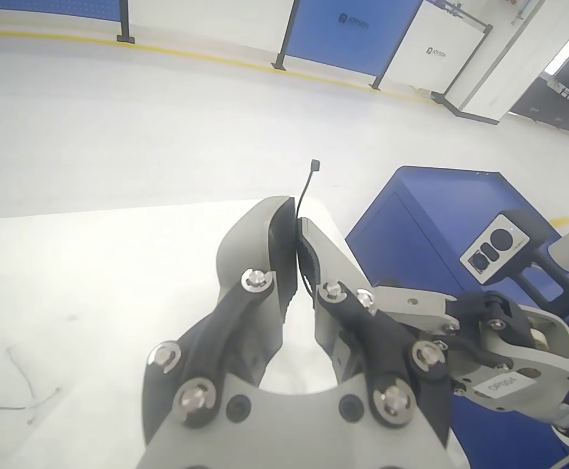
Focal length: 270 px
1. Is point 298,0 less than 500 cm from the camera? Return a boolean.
True
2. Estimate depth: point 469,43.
About 327.0 cm.
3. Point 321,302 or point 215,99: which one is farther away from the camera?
Point 215,99.
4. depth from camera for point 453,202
About 55.3 cm.
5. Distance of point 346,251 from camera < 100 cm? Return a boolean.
True
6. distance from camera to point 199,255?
About 46.6 cm.
